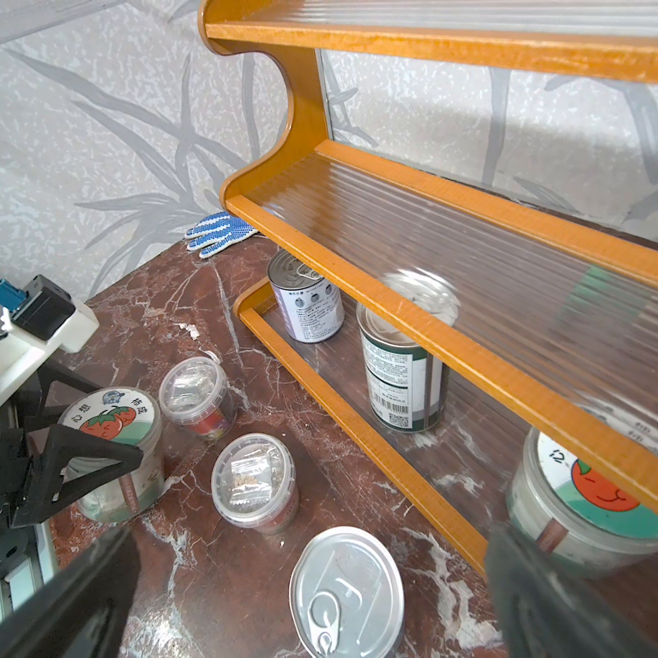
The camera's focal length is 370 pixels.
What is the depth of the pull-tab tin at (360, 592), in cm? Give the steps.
Physical size ≈ 7.5 cm
Opposite edges: (289, 592), (403, 592)
Size in the image = 403 - 289 = 114 px
Distance from the camera = focal length * physical size / size in the image = 370 * 7.5 / 114 = 24.3 cm
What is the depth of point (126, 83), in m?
0.59
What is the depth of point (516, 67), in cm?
14.5
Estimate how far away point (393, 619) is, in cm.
23.0
